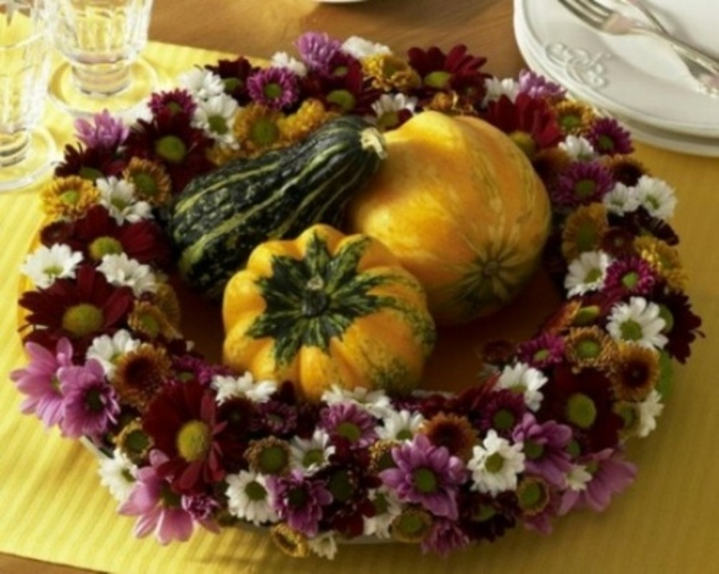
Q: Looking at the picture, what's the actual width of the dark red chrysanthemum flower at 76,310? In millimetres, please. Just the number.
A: 56
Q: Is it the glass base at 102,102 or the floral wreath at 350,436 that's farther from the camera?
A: glass base
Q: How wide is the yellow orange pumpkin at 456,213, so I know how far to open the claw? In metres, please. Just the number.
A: 0.111
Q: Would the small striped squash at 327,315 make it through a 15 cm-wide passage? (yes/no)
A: yes
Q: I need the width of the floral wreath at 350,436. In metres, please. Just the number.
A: 0.348
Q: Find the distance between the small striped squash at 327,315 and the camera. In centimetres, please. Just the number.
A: 131.9
